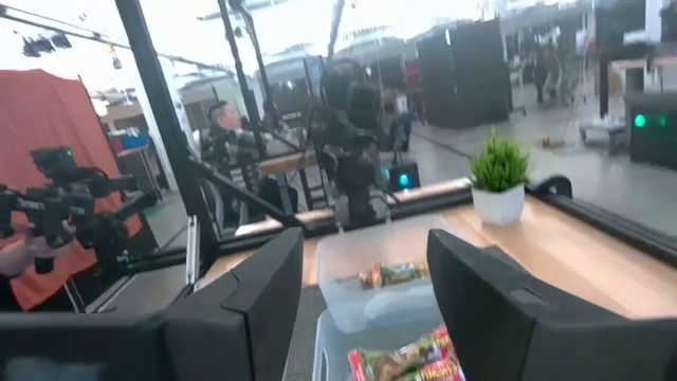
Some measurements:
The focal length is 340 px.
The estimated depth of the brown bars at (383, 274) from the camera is 0.52 meters.
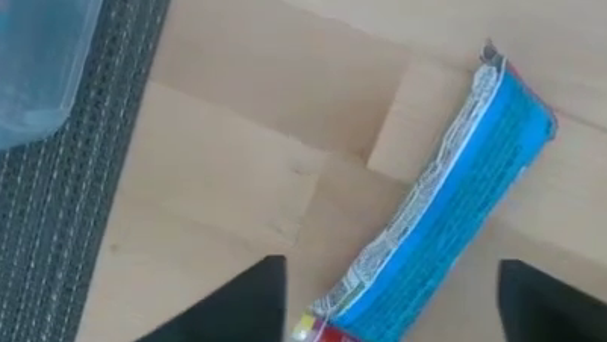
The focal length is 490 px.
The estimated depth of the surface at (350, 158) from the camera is 0.19 meters.
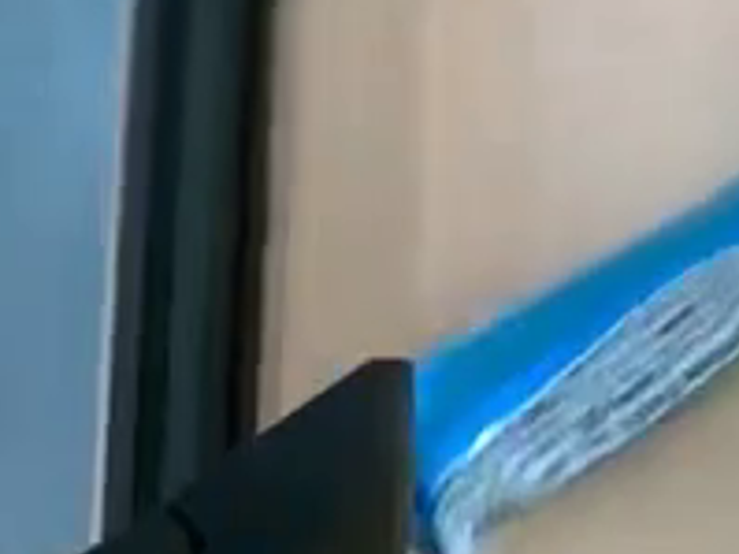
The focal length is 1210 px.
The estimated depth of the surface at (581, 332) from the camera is 0.18 meters.
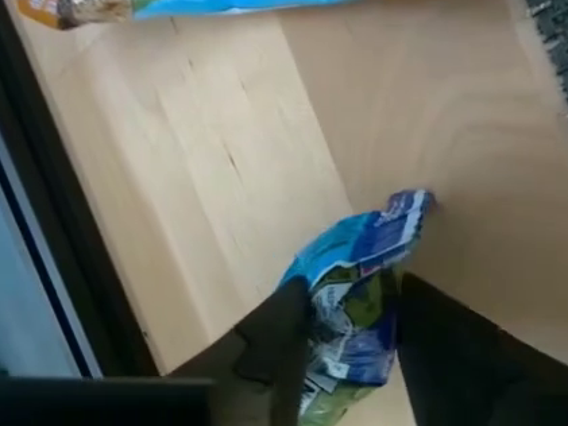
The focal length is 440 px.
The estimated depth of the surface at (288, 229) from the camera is 0.12 meters.
